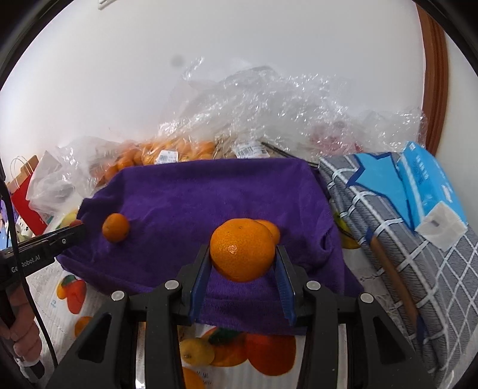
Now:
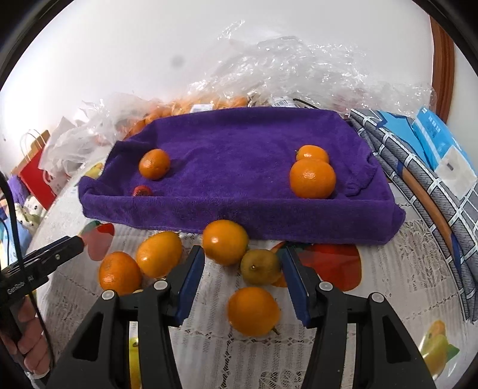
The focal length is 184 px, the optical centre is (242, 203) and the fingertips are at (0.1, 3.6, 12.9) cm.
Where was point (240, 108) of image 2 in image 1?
[201, 160]
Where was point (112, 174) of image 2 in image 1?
[81, 233]
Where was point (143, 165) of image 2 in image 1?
[104, 230]
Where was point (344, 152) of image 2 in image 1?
[304, 218]
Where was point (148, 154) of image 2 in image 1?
[108, 219]
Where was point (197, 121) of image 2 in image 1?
[161, 174]
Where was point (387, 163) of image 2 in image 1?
[356, 227]
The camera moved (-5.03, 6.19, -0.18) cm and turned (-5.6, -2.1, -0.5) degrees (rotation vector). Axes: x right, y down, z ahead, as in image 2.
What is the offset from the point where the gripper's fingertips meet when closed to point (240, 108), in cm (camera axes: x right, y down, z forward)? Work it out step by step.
Same point in image 1: (201, 160)
Lens distortion: small
With the camera's turn undone = (201, 160) rotated by (5.6, 2.1, 0.5) degrees = (207, 141)
Disparity in x = 207 - 240 = -33 px
Pixels from centre = 207 - 242 = -35 px
Depth = (focal length * move right - pixels from centre * move ahead) / disparity = (184 * (-5.03) - (-35) * (-0.18)) / (-33) = (-925.52 - 6.3) / (-33) = -931.82 / (-33) = 28.2 cm
Right of the camera: about -0.3 cm
Down from the camera: about -16.1 cm
From the fingertips = (right, down, depth) - fingertips = (-0.3, -16.1, 28.2) - (0.1, 3.6, 12.9) = (-0.4, -19.7, 15.3) cm
Would the fingertips close on that exact spot? no
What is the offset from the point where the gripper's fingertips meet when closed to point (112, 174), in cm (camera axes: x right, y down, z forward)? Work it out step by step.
Same point in image 1: (81, 233)
Lens distortion: too large to triangulate
Depth by eye: about 20.4 cm
Right of the camera: about -17.9 cm
Down from the camera: about -4.1 cm
From the fingertips = (right, down, depth) - fingertips = (-17.9, -4.1, 20.4) - (0.1, 3.6, 12.9) = (-18.0, -7.7, 7.5) cm
Would the fingertips close on that exact spot? no
